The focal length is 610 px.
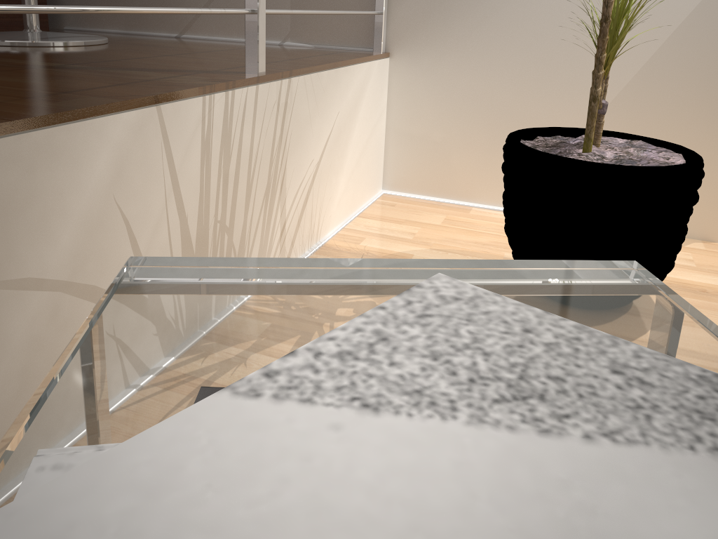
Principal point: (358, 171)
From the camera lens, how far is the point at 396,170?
1.97 meters

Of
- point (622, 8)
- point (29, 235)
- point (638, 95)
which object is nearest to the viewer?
point (29, 235)

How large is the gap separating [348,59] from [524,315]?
1.44m

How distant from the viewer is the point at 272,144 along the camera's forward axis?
124 centimetres

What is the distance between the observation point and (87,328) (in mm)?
359

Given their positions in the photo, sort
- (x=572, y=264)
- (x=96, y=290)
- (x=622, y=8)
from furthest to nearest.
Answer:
(x=622, y=8)
(x=96, y=290)
(x=572, y=264)

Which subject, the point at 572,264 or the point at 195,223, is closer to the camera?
the point at 572,264

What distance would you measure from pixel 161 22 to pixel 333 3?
0.66 meters

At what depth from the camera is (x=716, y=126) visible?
163 cm

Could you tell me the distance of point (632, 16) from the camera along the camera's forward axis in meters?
1.23

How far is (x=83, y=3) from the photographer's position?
225 centimetres

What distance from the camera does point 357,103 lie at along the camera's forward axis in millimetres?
1683

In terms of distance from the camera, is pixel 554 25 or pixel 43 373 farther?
pixel 554 25

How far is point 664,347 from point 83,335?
0.34 meters

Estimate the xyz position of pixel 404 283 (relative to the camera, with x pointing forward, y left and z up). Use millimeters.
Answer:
(437, -33, -80)

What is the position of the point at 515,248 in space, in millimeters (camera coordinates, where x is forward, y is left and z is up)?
(1257, -321, -159)

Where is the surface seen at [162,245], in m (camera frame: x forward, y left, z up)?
(0.94, 0.30, -0.11)

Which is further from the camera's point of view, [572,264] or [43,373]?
[43,373]

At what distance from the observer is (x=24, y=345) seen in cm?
72

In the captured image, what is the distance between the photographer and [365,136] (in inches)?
70.1

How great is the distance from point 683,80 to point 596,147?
0.53m

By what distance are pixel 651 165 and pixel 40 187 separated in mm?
994

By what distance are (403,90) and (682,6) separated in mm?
787
